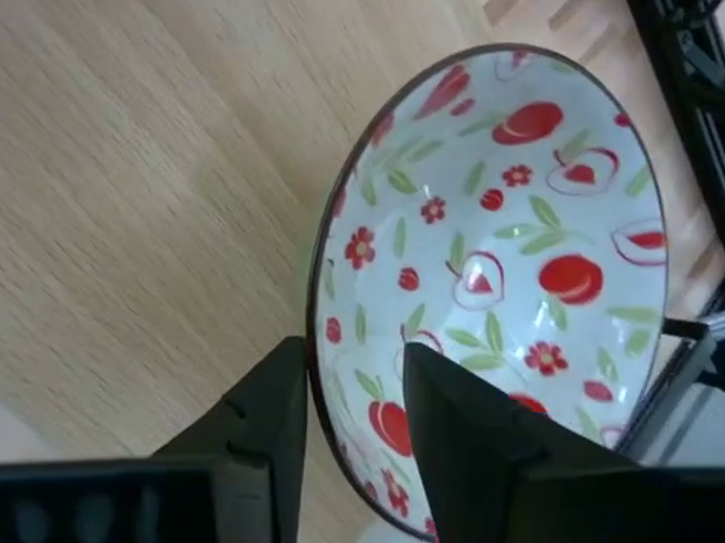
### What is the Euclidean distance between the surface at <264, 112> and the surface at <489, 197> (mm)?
Straight line: 75 mm.

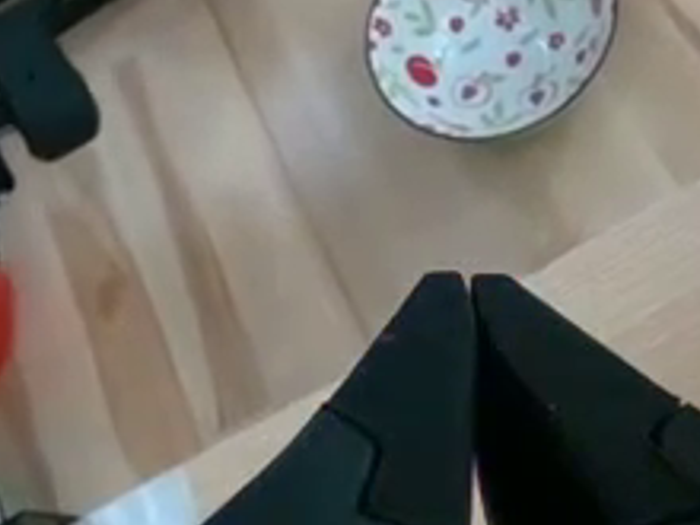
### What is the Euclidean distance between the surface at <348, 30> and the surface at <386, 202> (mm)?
Straight line: 104 mm.

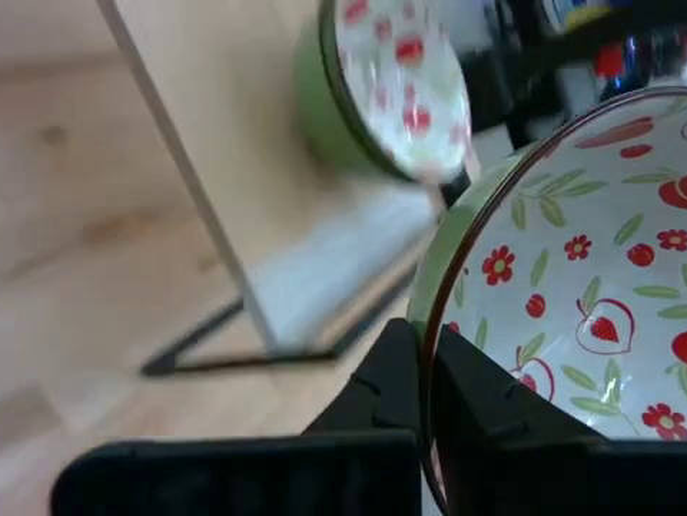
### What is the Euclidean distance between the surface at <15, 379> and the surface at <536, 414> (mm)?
Straight line: 304 mm.

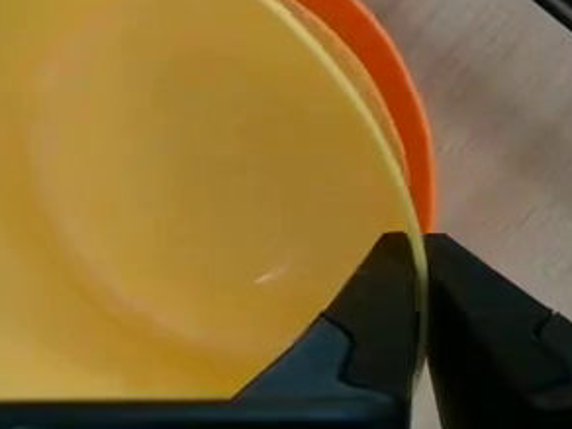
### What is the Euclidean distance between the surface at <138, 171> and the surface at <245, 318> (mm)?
Straight line: 43 mm.

